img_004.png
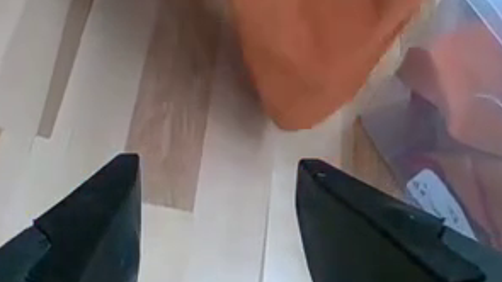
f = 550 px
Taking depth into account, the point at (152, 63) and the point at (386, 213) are 0.291 m apart.
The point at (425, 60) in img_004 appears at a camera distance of 0.292 m.
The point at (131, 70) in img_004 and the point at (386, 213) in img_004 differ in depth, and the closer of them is the point at (386, 213) in img_004.
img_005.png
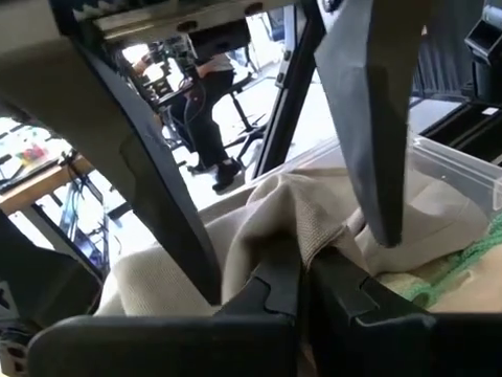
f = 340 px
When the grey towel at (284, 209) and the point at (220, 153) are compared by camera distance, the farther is the point at (220, 153).
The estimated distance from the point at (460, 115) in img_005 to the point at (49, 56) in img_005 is 0.491 m.
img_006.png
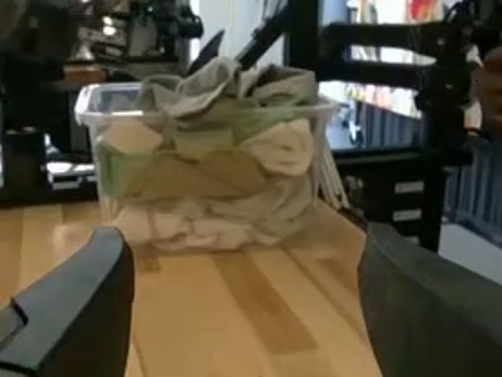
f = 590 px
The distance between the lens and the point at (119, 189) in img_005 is 0.086 m.
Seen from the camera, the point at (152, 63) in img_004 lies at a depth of 0.356 m.
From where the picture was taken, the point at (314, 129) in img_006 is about 0.692 m away.
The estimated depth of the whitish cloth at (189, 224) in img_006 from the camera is 0.660 m.
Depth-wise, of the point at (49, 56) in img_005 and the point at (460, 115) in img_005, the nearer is the point at (49, 56) in img_005.
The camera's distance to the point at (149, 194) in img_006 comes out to 0.656 m.
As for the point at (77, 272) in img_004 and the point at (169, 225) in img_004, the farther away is the point at (169, 225) in img_004.
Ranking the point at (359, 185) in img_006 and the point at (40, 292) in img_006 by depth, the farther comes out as the point at (359, 185) in img_006.
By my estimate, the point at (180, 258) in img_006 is 0.603 m from the camera.
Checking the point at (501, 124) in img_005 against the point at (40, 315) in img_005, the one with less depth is the point at (40, 315) in img_005.
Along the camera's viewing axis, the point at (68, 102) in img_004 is 0.327 m out.
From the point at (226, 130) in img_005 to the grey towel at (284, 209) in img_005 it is 2.961 m.
